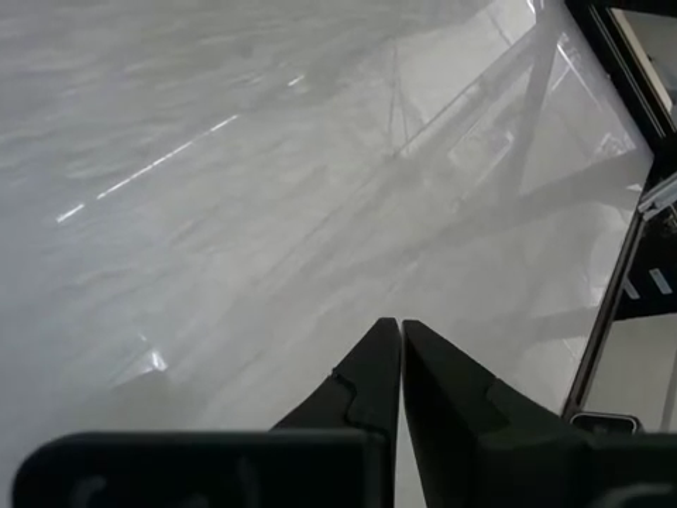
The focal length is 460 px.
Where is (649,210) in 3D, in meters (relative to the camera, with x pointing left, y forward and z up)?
(-0.357, 0.505, 0.049)

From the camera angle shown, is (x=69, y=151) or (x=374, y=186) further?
(x=374, y=186)

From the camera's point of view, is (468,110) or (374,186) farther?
(468,110)

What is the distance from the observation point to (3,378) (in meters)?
0.17

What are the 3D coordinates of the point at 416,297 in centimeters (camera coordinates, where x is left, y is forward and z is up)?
(-5.0, 29.0, -2.7)

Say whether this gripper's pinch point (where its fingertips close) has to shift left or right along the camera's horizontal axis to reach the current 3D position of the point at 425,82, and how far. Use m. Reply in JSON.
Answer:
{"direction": "right", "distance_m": 0.051}

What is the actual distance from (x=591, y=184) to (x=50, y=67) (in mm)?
460

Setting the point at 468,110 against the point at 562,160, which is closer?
the point at 468,110

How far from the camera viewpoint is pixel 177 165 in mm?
221

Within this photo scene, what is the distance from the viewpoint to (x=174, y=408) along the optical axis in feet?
0.65

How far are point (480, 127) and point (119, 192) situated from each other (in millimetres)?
279

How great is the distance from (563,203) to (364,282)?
0.25 metres

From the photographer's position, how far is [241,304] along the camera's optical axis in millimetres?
223

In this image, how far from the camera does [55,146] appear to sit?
0.19m

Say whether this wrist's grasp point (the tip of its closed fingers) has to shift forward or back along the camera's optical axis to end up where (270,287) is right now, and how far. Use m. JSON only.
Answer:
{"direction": "forward", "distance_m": 0.125}

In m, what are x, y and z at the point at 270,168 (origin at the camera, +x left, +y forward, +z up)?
(0.036, 0.249, 0.046)

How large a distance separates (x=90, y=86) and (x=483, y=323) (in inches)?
10.78

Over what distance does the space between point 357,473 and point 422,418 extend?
0.165 ft

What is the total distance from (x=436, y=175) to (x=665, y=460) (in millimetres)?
304

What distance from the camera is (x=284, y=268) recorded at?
0.24 meters

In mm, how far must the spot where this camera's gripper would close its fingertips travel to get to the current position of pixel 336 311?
145

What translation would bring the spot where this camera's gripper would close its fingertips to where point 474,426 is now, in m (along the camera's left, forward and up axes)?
(-0.002, -0.051, -0.002)

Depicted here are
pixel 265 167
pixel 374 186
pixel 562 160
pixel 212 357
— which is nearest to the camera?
pixel 212 357

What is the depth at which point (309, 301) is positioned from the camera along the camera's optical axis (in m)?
0.24

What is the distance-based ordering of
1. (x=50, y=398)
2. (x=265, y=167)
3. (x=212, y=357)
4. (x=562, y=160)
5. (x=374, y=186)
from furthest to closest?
1. (x=562, y=160)
2. (x=374, y=186)
3. (x=265, y=167)
4. (x=212, y=357)
5. (x=50, y=398)

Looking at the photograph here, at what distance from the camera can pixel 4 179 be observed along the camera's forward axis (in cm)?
18.1

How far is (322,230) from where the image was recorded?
0.26 m
